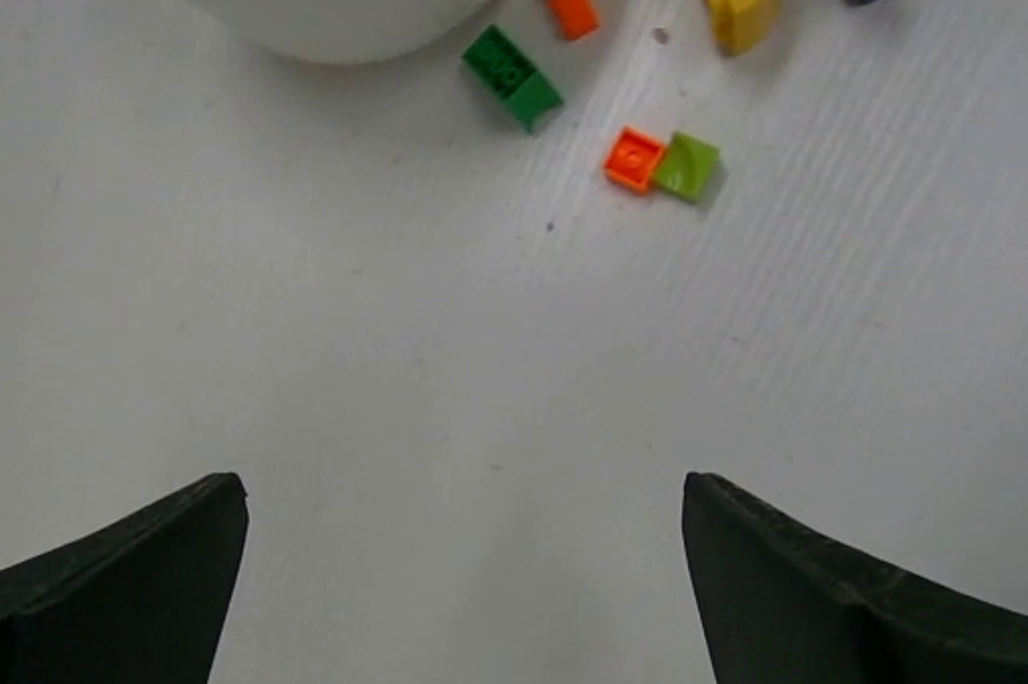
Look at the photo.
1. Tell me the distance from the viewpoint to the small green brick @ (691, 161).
24 cm or so.
